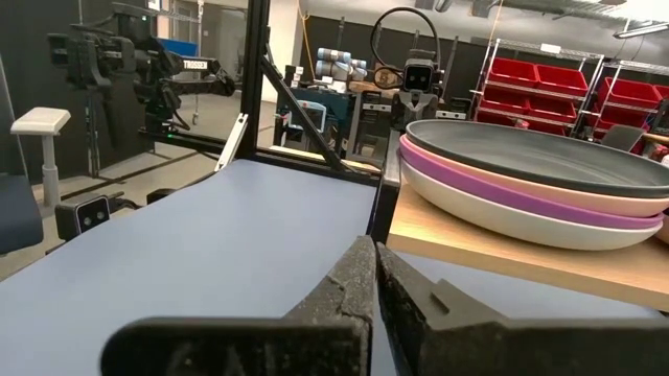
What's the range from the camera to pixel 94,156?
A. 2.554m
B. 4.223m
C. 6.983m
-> A
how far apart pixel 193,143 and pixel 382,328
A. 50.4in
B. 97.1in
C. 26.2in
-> C
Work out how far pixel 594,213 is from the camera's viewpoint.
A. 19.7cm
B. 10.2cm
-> A
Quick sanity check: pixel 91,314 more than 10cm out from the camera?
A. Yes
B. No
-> A
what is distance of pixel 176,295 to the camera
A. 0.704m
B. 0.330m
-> B
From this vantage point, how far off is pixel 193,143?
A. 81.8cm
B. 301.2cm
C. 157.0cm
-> A
